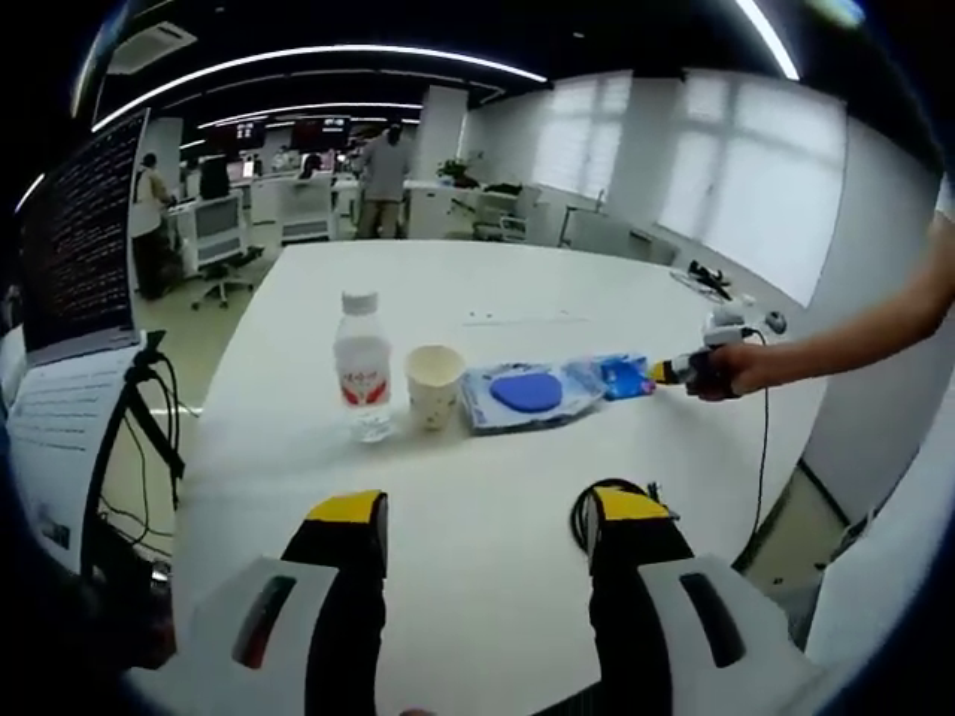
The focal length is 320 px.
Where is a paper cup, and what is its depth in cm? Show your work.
Pixel: (433, 366)
Endpoints: (421, 425), (439, 346)
Span in pixels = √((439 - 421)² + (425 - 346)²) = 81 px
Real span ≈ 9.6 cm
Depth = focal length × real span / span in pixels = 320 × 9.6 / 81 = 37.9 cm
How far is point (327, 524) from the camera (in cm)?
7.8
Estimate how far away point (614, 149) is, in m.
2.827
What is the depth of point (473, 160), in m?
5.763
